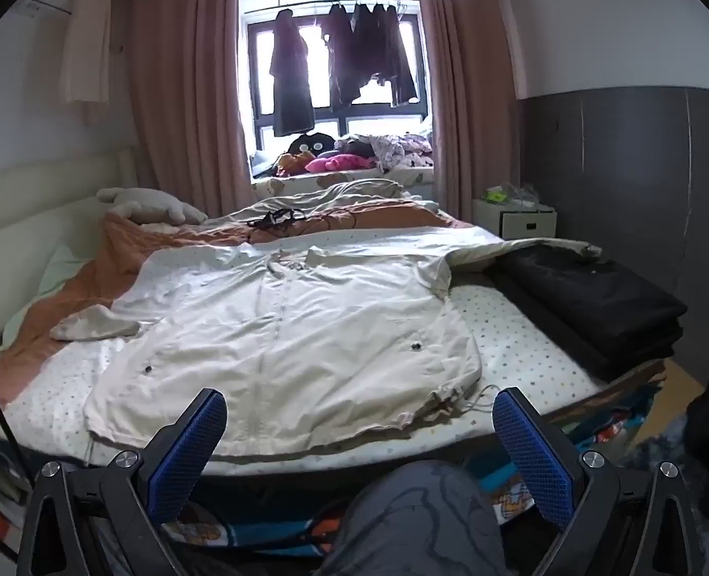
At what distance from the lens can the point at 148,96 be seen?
4.905 feet

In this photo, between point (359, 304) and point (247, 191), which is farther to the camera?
point (247, 191)

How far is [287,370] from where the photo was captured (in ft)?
1.44

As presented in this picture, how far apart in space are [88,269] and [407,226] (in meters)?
1.36

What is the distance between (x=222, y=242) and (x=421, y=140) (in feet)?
5.47

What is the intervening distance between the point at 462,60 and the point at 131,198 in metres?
2.06

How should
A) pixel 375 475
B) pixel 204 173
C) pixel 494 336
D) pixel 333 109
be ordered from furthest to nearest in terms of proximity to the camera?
pixel 333 109 → pixel 204 173 → pixel 494 336 → pixel 375 475

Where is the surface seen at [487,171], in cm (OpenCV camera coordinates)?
(85.9, -76.5, 186.8)

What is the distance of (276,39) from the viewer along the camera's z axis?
1.77m

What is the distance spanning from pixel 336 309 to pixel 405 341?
0.616 feet

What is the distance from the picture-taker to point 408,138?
2.12m

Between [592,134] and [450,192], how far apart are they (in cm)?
98.5

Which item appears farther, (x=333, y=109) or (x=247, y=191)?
(x=333, y=109)

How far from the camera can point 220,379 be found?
429 millimetres

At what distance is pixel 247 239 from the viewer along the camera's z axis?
116.2cm

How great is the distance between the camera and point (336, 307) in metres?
0.66

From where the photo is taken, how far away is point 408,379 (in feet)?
1.34

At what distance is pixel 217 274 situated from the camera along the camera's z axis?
3.255ft

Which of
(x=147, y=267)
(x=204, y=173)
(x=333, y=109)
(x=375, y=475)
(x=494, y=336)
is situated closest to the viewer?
(x=375, y=475)

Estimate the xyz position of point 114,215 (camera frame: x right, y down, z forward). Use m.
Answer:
(-1.035, -0.326, 1.072)

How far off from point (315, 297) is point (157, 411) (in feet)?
1.43

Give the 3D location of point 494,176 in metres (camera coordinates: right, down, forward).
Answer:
(0.916, -0.743, 1.881)

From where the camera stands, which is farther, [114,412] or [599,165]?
[599,165]
